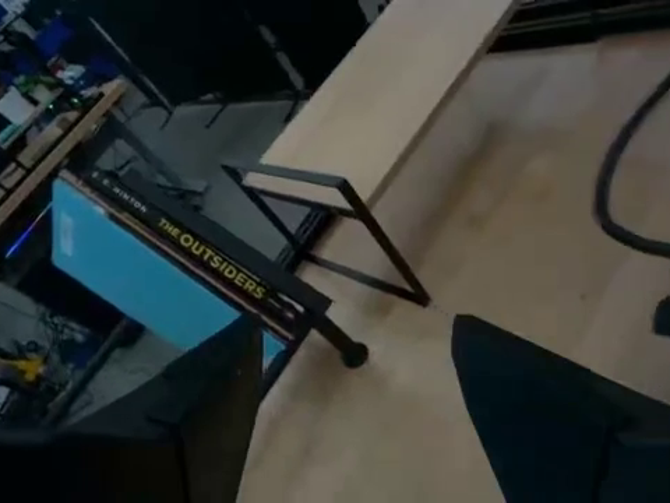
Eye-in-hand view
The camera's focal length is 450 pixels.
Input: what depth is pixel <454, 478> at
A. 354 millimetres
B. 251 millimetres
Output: A
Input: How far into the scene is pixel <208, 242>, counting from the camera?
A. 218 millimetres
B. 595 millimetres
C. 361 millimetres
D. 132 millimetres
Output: C
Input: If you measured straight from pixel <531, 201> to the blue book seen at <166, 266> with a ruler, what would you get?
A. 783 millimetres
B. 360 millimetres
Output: B
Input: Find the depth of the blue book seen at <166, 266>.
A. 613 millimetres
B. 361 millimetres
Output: B
